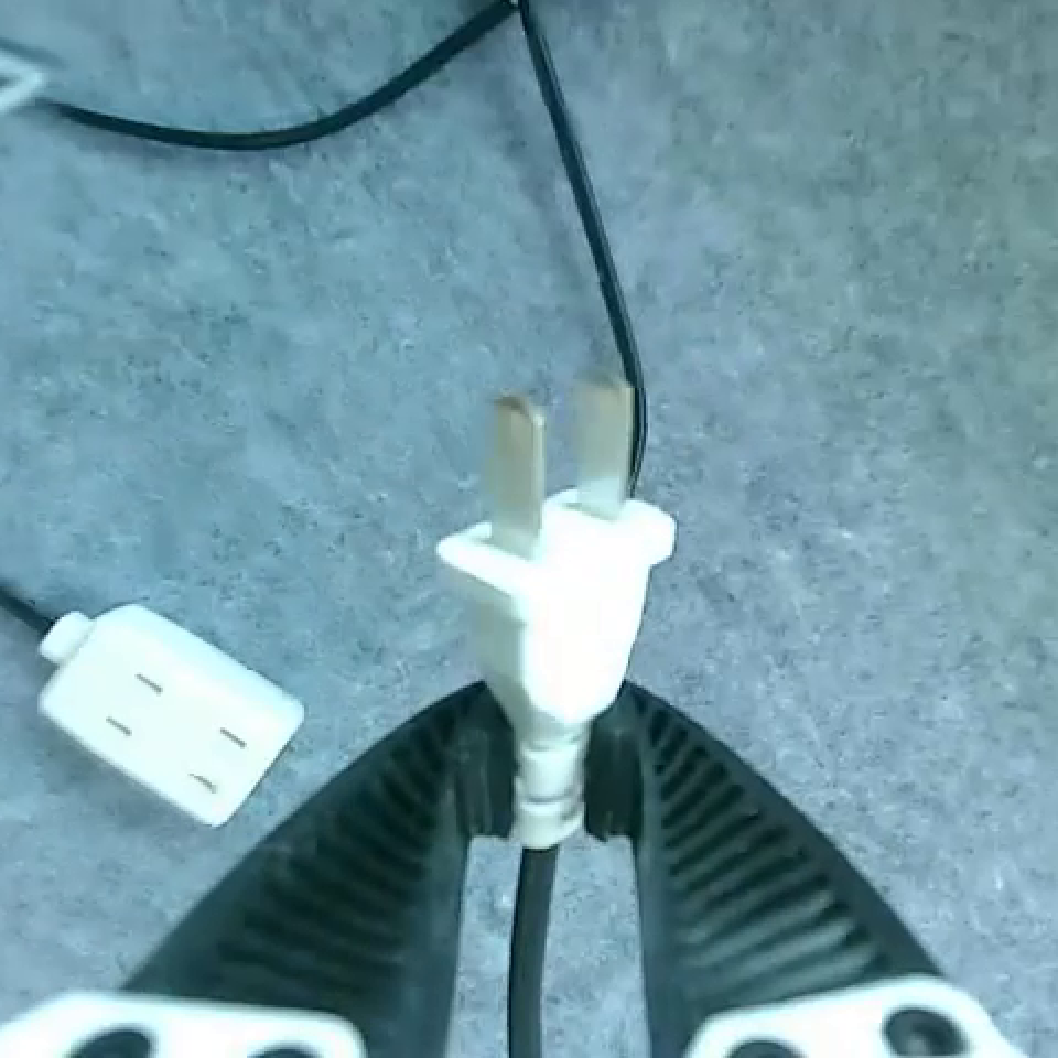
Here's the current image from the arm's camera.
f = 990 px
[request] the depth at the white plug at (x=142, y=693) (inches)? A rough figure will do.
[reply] Roughly 9 in from the viewpoint.
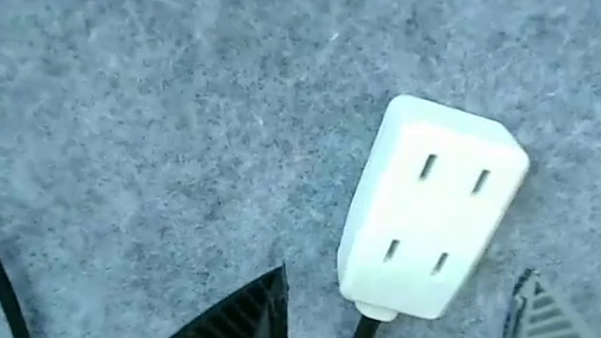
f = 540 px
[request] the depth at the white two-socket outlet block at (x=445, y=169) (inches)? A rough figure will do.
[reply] Roughly 4 in from the viewpoint.
